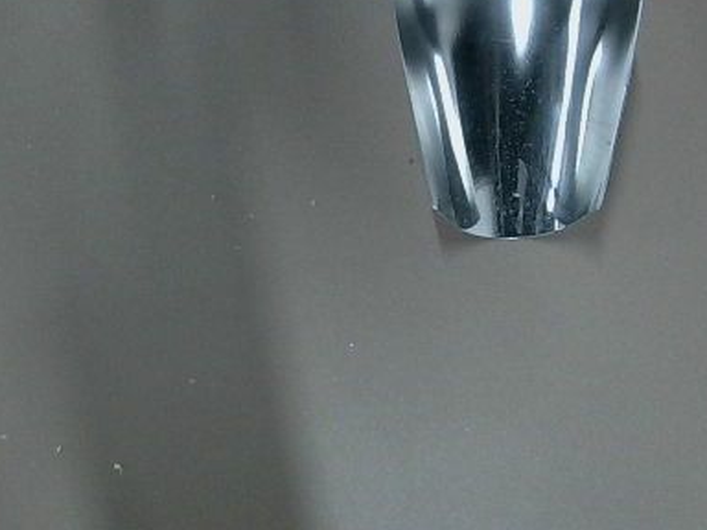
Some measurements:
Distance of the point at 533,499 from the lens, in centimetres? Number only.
36.1
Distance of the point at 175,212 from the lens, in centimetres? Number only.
37.0
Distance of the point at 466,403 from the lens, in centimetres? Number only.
36.2
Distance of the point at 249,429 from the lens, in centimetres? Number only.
37.0
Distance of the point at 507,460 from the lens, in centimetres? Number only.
36.2
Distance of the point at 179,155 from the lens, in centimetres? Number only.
36.9
